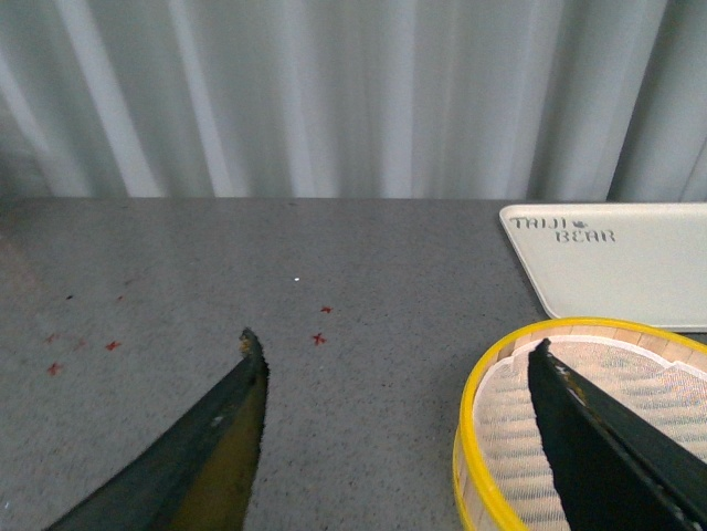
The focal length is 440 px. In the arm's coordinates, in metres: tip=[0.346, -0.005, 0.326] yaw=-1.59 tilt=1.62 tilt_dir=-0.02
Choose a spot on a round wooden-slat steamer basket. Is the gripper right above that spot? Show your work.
Round wooden-slat steamer basket: pixel (652, 370)
Where the gripper would land: below the image
Gap right in the image ≈ 0.220 m
Gap up in the image ≈ 0.194 m
Image right, in the arm's axes = (cos(yaw), sin(yaw)) = (cos(-1.59), sin(-1.59)) = (-0.019, -1.000)
Image up, in the arm's axes = (-sin(yaw), cos(yaw)) = (1.000, -0.019)
Move = gap right × image right + gap up × image up = 0.220 × (-0.019, -1.000) + 0.194 × (1.000, -0.019) = (0.190, -0.224) m
Target = tip + move = (0.346, -0.005) + (0.190, -0.224) = (0.536, -0.229) m
Length of the move = √(0.190² + (-0.224)²) = 0.294 m
Lined up (within 0.02 m)? 0.294 ≥ 0.02, so no
